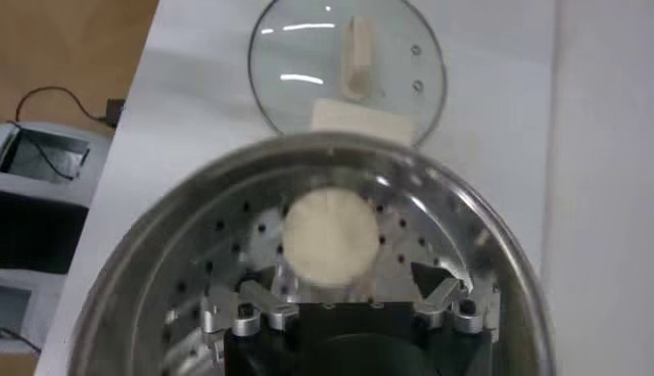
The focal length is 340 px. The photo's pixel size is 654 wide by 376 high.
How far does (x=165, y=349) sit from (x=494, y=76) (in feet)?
1.779

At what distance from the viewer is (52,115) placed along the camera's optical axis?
1.114 meters

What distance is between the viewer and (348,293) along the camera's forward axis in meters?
0.274

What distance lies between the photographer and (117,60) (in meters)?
1.179

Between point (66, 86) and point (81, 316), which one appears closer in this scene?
point (81, 316)

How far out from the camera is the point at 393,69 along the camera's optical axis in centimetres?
47.9

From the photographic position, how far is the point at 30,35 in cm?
115.1

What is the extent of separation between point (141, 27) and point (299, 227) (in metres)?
1.338

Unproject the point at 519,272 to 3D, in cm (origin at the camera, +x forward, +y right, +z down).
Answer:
(23.5, 13.3, 5.5)

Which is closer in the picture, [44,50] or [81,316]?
[81,316]

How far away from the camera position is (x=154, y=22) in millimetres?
454

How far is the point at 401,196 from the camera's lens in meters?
0.283

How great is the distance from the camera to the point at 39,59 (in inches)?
44.90

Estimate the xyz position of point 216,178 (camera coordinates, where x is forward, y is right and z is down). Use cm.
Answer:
(21.8, -7.4, -1.0)

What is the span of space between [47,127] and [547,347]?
1158mm

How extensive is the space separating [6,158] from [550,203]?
48.43 inches

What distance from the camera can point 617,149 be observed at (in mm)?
446

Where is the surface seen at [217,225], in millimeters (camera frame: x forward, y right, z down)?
(271, -91, 25)

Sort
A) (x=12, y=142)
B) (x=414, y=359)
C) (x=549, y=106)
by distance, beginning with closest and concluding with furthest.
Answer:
1. (x=414, y=359)
2. (x=549, y=106)
3. (x=12, y=142)

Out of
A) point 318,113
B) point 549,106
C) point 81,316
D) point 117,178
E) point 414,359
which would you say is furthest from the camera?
point 549,106

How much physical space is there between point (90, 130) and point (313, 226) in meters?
1.203

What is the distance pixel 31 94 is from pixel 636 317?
1.636 m

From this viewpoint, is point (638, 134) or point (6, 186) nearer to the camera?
point (638, 134)
